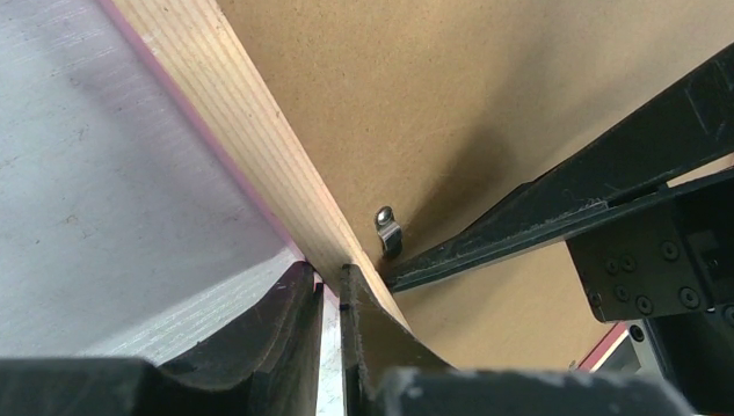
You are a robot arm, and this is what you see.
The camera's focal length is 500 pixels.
Q1. Where along the depth axis is point x=725, y=11, counting from the camera? Tell me briefly.
A1. Maybe 25.3 cm.

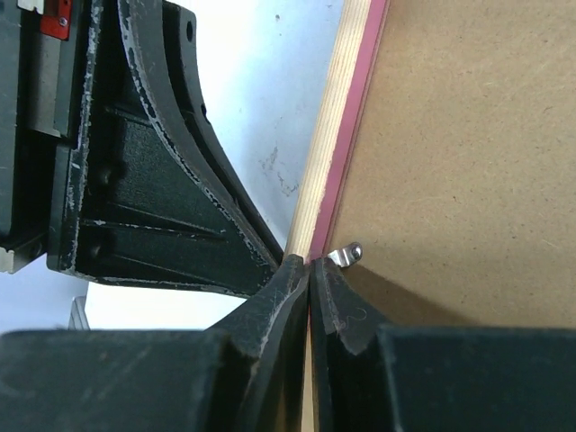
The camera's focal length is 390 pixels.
Q2. Where along the depth axis is point x=80, y=192, counting from the camera? Tell me briefly.
A2. Maybe 13.4 cm.

